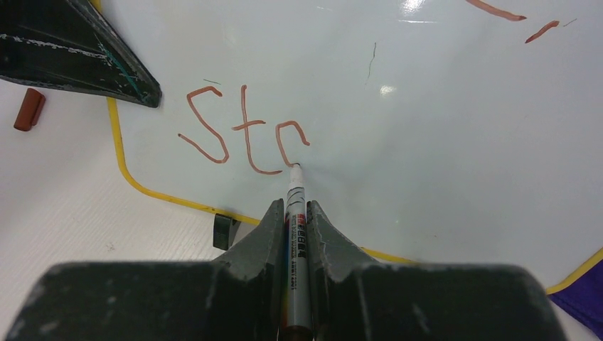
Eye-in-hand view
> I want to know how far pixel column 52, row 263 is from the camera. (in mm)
246 millimeters.
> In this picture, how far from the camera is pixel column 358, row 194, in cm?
It's roughly 22.5 centimeters from the lens.
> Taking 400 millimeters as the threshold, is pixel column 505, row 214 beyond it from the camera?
No
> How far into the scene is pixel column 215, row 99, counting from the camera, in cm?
20.6 centimeters from the camera.
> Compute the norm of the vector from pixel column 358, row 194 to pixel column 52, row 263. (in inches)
It's about 9.8 inches.
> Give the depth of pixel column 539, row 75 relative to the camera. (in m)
About 0.167 meters.
